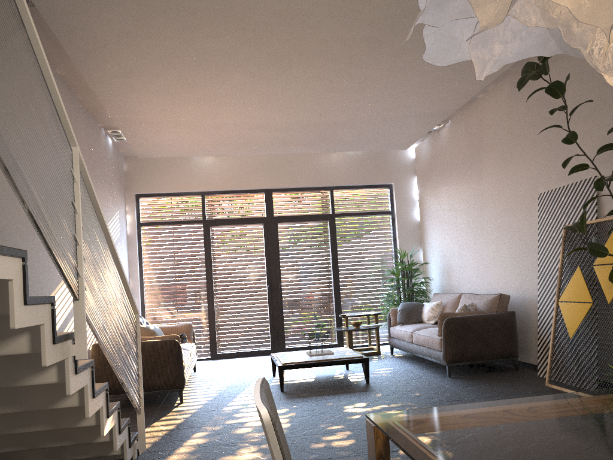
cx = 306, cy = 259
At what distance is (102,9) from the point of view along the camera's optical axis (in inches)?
164

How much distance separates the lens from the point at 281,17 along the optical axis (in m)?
4.45

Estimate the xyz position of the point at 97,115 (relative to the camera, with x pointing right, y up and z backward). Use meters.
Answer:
(-2.73, 1.87, -6.91)

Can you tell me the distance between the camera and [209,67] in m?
5.35

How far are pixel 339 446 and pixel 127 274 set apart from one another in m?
5.91

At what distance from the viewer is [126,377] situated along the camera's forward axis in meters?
3.37

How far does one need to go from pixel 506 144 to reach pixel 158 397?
17.0ft

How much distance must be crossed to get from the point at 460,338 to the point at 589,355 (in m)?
1.53

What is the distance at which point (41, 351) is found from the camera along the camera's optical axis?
2.11 m

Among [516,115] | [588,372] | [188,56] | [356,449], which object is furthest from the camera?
[516,115]

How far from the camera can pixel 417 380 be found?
6.07 metres

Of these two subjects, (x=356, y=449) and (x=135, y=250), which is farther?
(x=135, y=250)

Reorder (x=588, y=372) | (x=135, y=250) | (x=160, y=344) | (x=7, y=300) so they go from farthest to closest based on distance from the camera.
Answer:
(x=135, y=250) → (x=160, y=344) → (x=588, y=372) → (x=7, y=300)

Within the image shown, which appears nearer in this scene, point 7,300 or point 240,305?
point 7,300

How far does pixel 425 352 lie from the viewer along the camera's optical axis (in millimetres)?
6678

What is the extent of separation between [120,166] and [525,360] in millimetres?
6664

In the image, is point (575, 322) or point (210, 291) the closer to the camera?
point (575, 322)

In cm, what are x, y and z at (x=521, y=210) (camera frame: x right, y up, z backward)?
(257, 58, -635)

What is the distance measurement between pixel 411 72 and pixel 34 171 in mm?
4762

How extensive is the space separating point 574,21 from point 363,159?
840cm

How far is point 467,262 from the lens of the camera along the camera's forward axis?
7858mm

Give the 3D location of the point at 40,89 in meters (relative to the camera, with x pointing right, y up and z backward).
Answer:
(-1.04, 0.66, -2.06)

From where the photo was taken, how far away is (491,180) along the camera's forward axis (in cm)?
700
